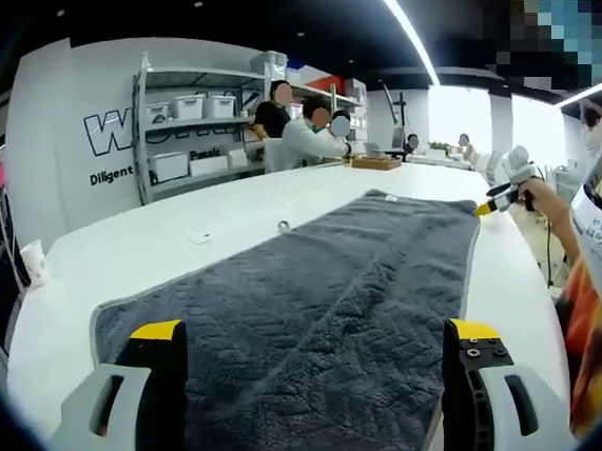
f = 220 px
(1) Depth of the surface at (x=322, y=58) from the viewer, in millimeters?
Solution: Approximately 3593mm
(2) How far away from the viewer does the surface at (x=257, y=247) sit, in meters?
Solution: Approximately 0.360m
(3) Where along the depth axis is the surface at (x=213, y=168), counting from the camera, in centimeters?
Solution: Approximately 235.0cm
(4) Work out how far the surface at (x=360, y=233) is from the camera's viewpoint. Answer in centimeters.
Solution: Approximately 38.6cm
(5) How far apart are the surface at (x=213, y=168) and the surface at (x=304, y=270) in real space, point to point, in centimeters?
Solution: Approximately 240.2cm
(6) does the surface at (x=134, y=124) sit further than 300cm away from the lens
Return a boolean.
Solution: False
